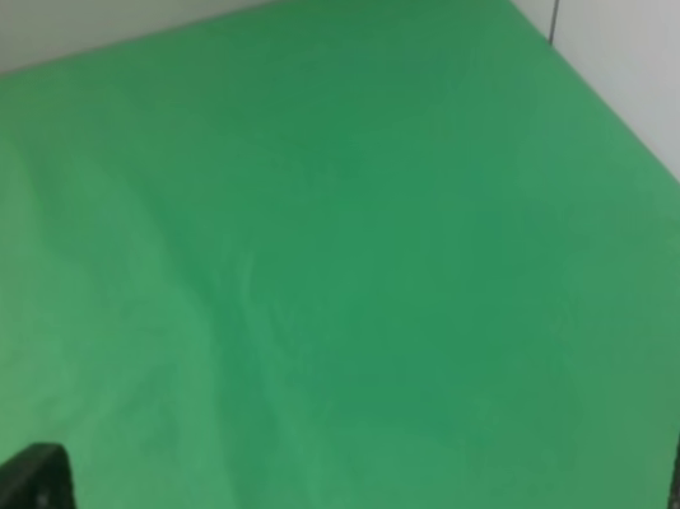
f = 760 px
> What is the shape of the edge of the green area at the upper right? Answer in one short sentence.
It is a straight diagonal line.
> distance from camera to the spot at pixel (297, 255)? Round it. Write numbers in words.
forty-six centimetres
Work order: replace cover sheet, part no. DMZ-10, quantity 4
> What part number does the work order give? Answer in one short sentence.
The part number is DMZ-10.
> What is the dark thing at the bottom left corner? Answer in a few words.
Probably part of the gripper
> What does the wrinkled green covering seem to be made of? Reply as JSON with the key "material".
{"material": "fabric or thin plastic sheeting"}
